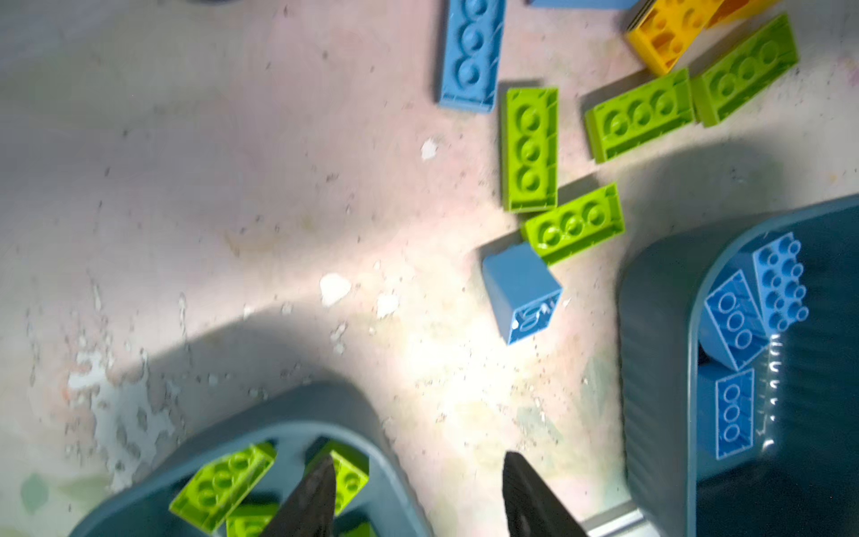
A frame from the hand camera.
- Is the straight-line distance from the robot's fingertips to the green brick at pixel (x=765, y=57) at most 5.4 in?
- no
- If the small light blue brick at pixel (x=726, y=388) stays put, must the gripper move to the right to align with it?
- yes
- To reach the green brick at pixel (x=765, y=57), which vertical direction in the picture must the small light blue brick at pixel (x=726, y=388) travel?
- up
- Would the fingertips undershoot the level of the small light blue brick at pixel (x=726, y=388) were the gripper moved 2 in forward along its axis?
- yes
